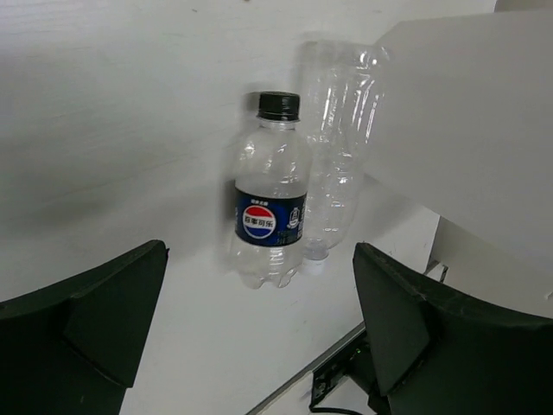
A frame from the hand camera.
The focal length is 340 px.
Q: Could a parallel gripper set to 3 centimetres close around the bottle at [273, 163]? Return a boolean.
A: false
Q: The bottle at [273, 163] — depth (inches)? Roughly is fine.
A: 10
